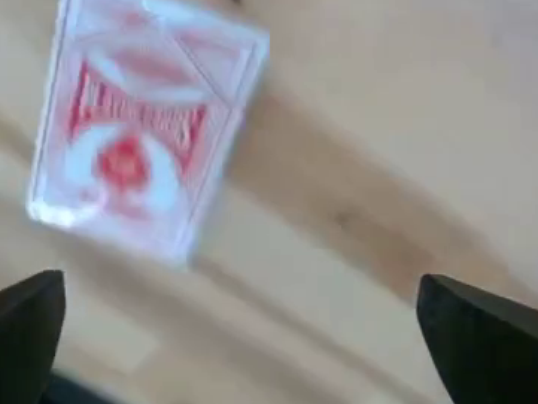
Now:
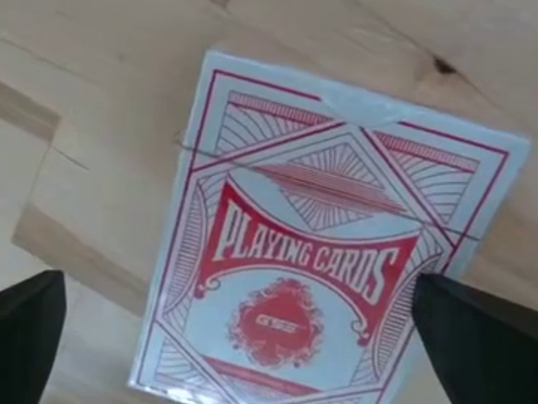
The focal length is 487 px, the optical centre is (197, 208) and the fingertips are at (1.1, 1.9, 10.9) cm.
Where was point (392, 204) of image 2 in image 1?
[189, 80]
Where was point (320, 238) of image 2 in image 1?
[147, 103]
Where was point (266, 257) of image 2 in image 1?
[112, 116]
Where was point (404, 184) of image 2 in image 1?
[195, 65]
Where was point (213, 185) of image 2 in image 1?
[76, 63]
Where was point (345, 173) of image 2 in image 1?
[158, 56]
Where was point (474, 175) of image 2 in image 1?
[237, 59]
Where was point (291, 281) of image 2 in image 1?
[130, 133]
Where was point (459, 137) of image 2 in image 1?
[225, 33]
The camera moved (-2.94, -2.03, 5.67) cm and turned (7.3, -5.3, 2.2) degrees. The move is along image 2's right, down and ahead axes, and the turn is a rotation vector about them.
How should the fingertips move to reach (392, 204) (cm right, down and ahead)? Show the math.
Same point in image 1: (189, 80)
Lens distortion: small
Corrected for the turn = (189, 80) rotated by (-7.3, 5.3, -2.2) degrees = (230, 144)
Shift in x = 230 - 392 = -162 px
Pixels from centre = 230 - 197 = 33 px
Depth = (focal length · move right - pixels from centre · move ahead) / shift = (487 · (-2.94) - 33 · 5.67) / (-162) = (-1431.78 - 187.11) / (-162) = -1618.89 / (-162) = 10.0 cm
Right of the camera = (x - centre x) · depth / focal length = (392 - 197) · 10.0 / 487 = 4.0 cm
Down from the camera = (y - centre y) · depth / focal length = (204 - 208) · 10.0 / 487 = -0.1 cm
From the fingertips = (right, down, depth) - fingertips = (4.0, -0.1, 10.0) - (1.1, 1.9, 10.9) = (2.9, -2.0, -0.9) cm
Between the fingers? no
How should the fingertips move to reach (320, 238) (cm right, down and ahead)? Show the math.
Same point in image 1: (147, 103)
Lens distortion: small
Corrected for the turn = (147, 103) rotated by (-7.3, 5.3, -2.2) degrees = (190, 168)
Shift in x = 190 - 320 = -130 px
Pixels from centre = 190 - 197 = -7 px
Depth = (focal length · move right - pixels from centre · move ahead) / shift = (487 · (-2.94) - (-7) · 5.67) / (-130) = (-1431.78 - (-39.69)) / (-130) = -1392.09 / (-130) = 10.7 cm
Right of the camera = (x - centre x) · depth / focal length = (320 - 197) · 10.7 / 487 = 2.7 cm
Down from the camera = (y - centre y) · depth / focal length = (238 - 208) · 10.7 / 487 = 0.7 cm
From the fingertips = (right, down, depth) - fingertips = (2.7, 0.7, 10.7) - (1.1, 1.9, 10.9) = (1.6, -1.2, -0.2) cm
Between the fingers? maybe
